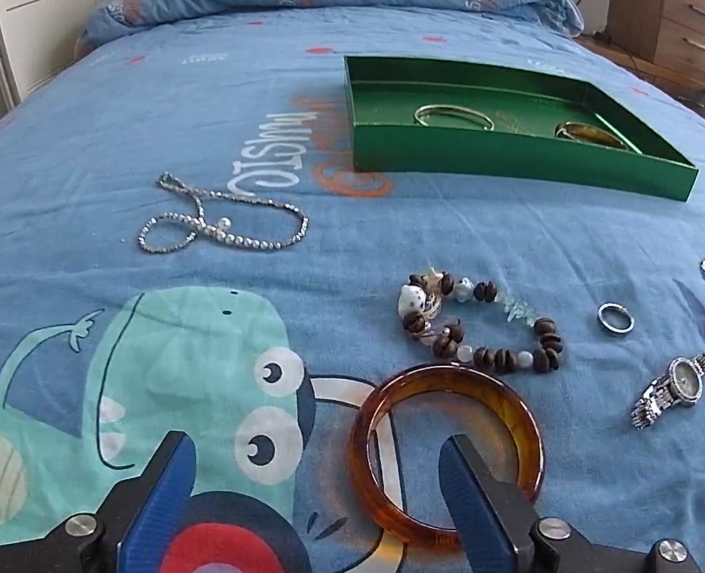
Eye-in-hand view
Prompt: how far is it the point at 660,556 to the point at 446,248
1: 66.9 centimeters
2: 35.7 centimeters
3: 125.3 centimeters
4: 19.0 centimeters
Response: 4: 19.0 centimeters

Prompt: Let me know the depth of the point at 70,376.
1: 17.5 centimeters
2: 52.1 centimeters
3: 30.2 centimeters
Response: 1: 17.5 centimeters

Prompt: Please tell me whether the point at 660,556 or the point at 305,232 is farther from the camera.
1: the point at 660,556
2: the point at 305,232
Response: 2: the point at 305,232

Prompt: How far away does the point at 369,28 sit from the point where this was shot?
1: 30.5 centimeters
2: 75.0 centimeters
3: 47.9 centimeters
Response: 2: 75.0 centimeters

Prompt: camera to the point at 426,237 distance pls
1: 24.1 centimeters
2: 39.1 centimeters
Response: 1: 24.1 centimeters

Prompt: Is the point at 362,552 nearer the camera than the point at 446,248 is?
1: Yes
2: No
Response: 1: Yes

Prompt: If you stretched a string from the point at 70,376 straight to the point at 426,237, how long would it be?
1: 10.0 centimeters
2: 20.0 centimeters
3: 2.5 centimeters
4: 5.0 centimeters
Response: 2: 20.0 centimeters

